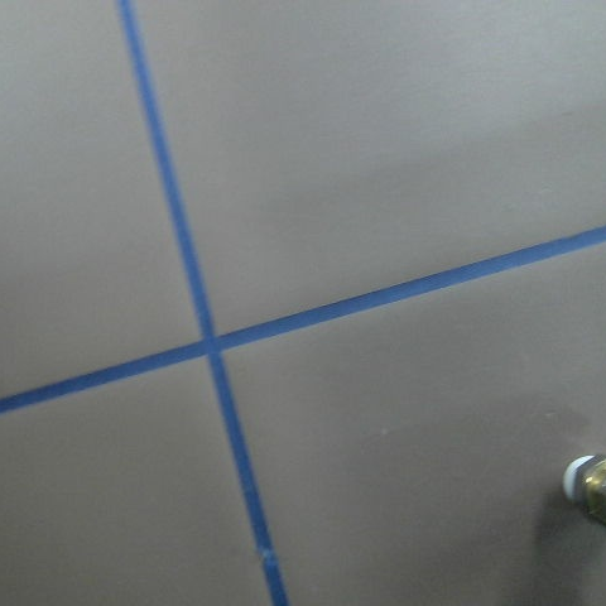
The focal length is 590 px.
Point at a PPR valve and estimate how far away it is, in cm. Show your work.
Position in the image: (592, 479)
Edges: (592, 456), (592, 516)
Apparent span = 516 - 456 = 60 px
Physical span ~ 3.5 cm
Depth = focal length * physical span / apparent span = 590 * 3.5 / 60 = 34.4 cm
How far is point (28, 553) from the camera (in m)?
0.361
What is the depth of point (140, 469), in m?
0.362
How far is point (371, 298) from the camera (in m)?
0.363
